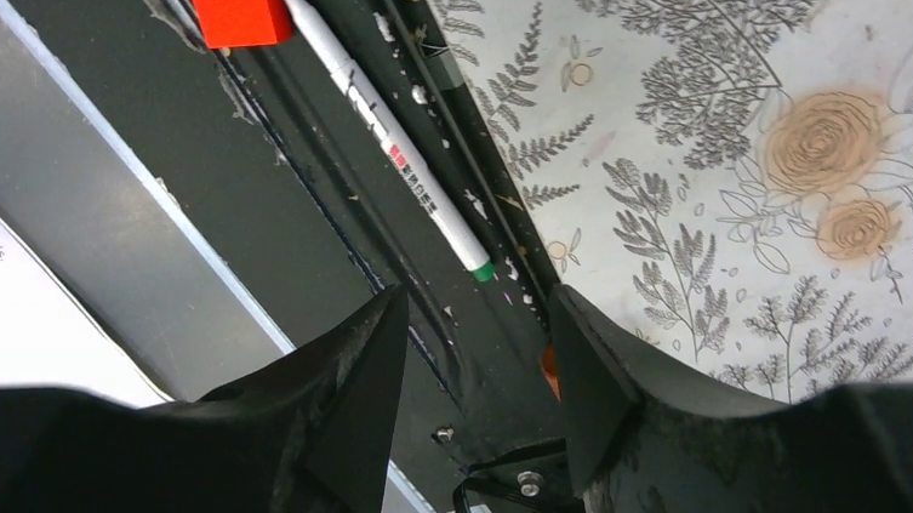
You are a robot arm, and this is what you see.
To center the gripper on the marker at (352,81), go left or right?
[a] right
[b] left
-> [b]
After a 10 cm push forward along its pointing axis, is the end effector still shy of the marker at (352,81)?
[a] Yes
[b] No
-> [b]
